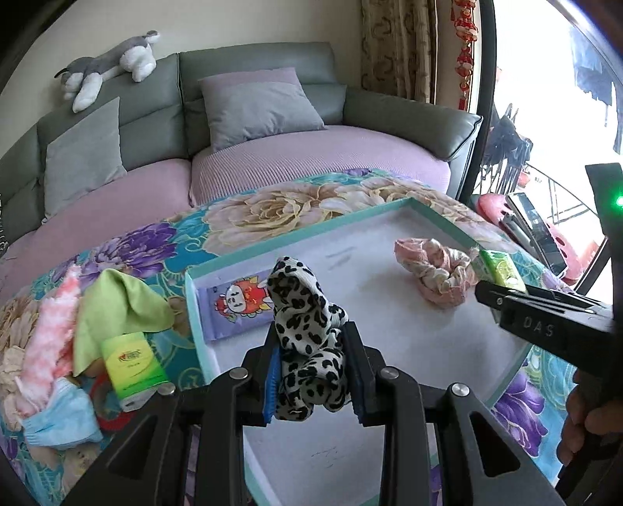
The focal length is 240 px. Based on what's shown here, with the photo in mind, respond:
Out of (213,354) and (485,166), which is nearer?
(213,354)

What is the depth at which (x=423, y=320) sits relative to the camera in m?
0.19

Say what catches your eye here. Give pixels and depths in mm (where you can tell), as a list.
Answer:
- purple tissue pack (240, 302): 200 mm
- flowered blanket (273, 210): 341 mm
- blue cloth (58, 420)
- pink floral cloth (436, 273): 199 mm
- green cloth (117, 304): 176 mm
- leopard-print cloth (308, 311): 103 mm

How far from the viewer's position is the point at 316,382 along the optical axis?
84 millimetres

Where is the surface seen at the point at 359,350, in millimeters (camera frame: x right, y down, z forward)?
(20, 33, 91)

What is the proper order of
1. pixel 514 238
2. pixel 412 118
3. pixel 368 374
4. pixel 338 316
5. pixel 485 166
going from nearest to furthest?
pixel 368 374
pixel 338 316
pixel 514 238
pixel 412 118
pixel 485 166

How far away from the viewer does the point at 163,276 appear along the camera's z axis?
244 millimetres

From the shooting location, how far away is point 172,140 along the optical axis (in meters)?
0.72

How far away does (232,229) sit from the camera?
0.31 meters

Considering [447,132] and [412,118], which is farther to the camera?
[412,118]

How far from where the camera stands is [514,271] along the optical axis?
0.502ft

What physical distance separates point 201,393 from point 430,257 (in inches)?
8.71

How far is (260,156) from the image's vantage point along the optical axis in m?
0.55

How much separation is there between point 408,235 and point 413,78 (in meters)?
1.14

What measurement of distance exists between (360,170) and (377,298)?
34.6 cm

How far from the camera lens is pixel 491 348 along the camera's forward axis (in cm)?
16.5

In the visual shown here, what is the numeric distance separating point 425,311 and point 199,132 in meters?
0.97

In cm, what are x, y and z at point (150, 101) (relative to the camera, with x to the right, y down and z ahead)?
(-65.4, -68.4, 63.4)
